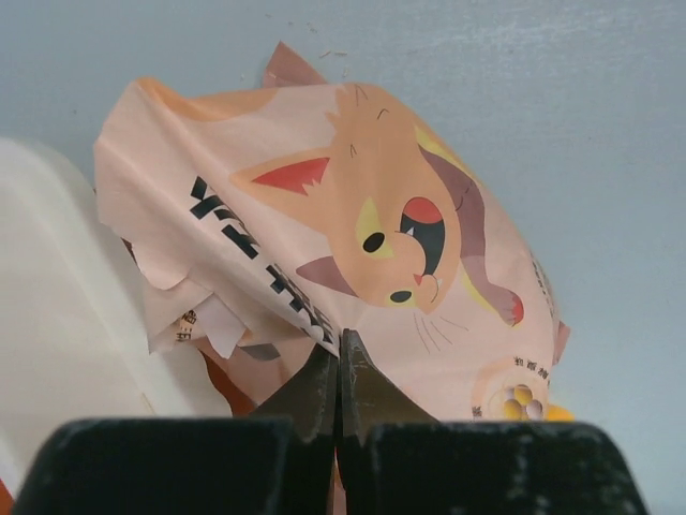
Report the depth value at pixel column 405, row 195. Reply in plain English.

Somewhere near 7.2 inches.

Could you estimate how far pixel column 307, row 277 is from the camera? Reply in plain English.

I'd say 5.3 inches.

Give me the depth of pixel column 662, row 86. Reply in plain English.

The camera is 9.3 inches from pixel column 662, row 86.

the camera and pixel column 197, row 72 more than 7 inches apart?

Yes.

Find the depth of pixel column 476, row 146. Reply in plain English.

Approximately 10.3 inches.

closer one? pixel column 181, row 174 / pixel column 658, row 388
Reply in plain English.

Pixel column 181, row 174, it seems.

